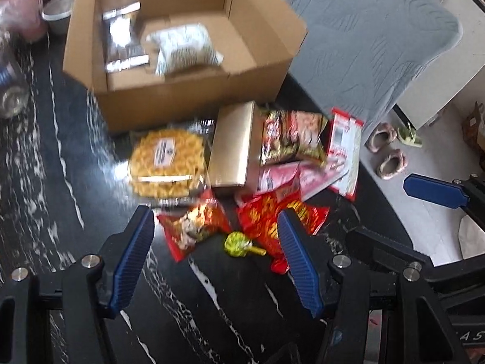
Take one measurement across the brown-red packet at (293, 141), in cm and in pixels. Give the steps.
True size ≈ 6.2 cm
Opposite edges: (292, 161), (296, 111)
Size in pixels = sqrt((296 - 292)^2 + (161 - 111)^2) = 50 px
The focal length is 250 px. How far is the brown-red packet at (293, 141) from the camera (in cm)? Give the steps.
Depth = focal length * true size / size in pixels = 250 * 6.2 / 50 = 31.0 cm
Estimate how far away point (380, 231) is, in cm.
28.0
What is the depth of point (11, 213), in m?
0.24
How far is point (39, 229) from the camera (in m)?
0.24
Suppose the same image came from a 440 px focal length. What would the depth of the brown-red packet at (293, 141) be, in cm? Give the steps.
Depth = focal length * true size / size in pixels = 440 * 6.2 / 50 = 54.6 cm
